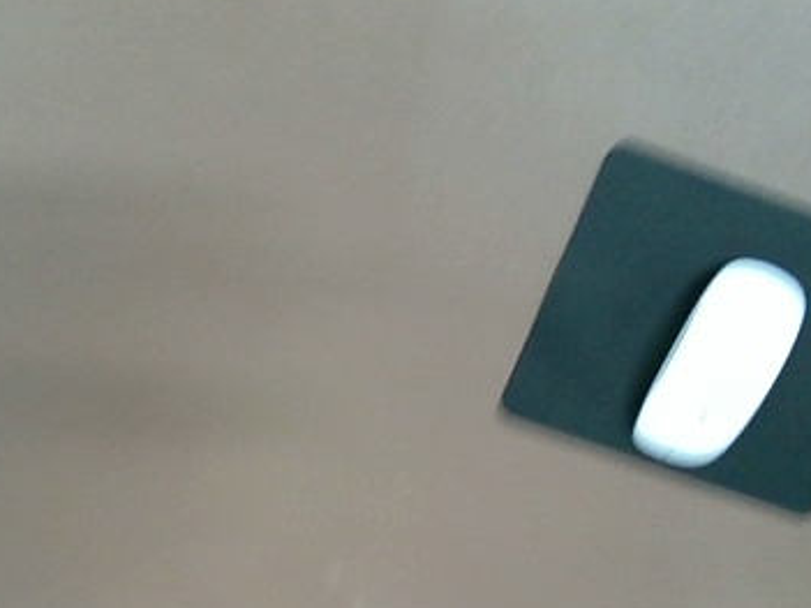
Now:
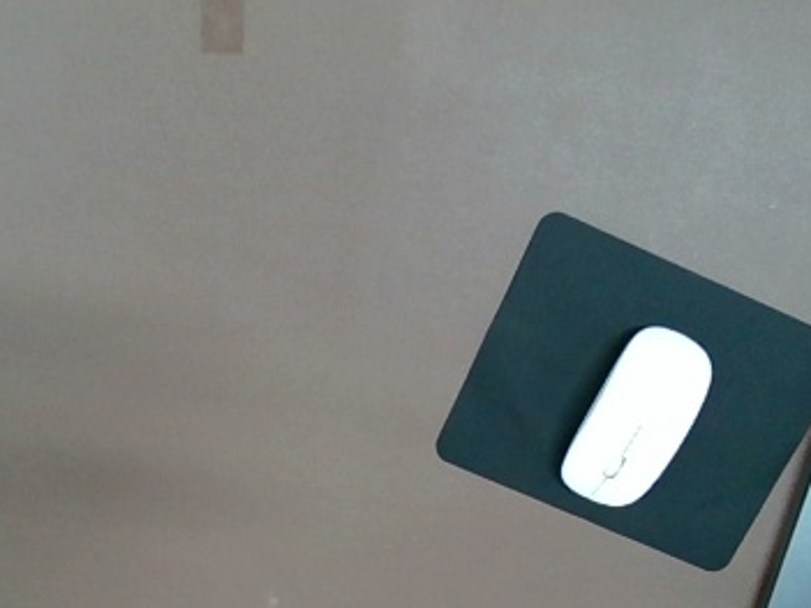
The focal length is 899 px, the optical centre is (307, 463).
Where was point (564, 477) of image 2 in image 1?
[637, 438]
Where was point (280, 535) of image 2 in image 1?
[339, 502]
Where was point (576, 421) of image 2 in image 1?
[651, 373]
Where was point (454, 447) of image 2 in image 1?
[519, 405]
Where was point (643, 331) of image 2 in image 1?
[727, 266]
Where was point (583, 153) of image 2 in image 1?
[656, 71]
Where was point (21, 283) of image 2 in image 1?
[50, 258]
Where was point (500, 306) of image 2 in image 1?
[565, 249]
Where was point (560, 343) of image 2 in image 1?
[632, 285]
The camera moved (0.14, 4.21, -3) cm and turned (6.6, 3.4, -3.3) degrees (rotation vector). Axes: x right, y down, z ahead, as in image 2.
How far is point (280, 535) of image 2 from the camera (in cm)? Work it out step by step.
Same point in image 1: (339, 502)
Lens distortion: small
Corrected for the turn = (339, 502) rotated by (-6.6, -3.4, 3.3) degrees = (280, 607)
Parallax in y = 607 - 535 = 72 px
Pixels from centre = 607 - 463 = 144 px
Depth = (focal length * move down - pixels from centre * move ahead) / parallax = (899 * 4.21 - 144 * (-3)) / 72 = (3784.79 - (-432)) / 72 = 4216.79 / 72 = 58.6 cm
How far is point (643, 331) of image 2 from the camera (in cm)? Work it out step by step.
Same point in image 1: (727, 266)
Lens distortion: small
Corrected for the turn = (727, 266) rotated by (-6.6, -3.4, 3.3) degrees = (665, 398)
Parallax in y = 398 - 331 = 67 px
Pixels from centre = 398 - 463 = -65 px
Depth = (focal length * move down - pixels from centre * move ahead) / parallax = (899 * 4.21 - (-65) * (-3)) / 67 = (3784.79 - 195) / 67 = 3589.79 / 67 = 53.6 cm
